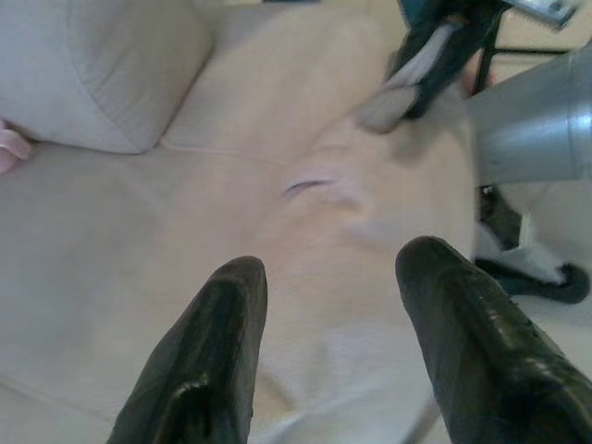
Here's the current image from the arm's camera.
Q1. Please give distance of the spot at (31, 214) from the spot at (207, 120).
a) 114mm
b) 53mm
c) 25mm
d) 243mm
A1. d) 243mm

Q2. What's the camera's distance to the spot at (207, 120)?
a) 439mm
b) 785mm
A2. a) 439mm

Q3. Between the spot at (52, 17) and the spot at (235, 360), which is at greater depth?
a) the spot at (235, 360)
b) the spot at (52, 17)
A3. b) the spot at (52, 17)

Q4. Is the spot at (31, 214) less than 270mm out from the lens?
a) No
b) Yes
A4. a) No

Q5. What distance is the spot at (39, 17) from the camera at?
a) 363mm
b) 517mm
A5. a) 363mm

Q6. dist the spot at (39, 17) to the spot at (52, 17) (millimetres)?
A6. 19mm

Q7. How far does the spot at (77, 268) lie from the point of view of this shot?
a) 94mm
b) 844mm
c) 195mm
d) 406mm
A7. d) 406mm

